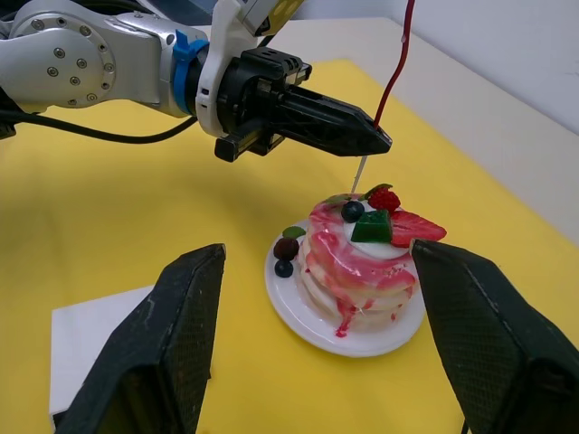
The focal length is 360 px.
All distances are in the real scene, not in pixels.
The vector from point (508,87) to point (483,162) has a length of 276 mm.
The vector from point (355,391) to point (289,268) has a length of 93 mm.
The vector from point (56,211) to point (238,230) has a length of 150 mm.
The estimated depth of point (238,230) from the camera is 300 mm.
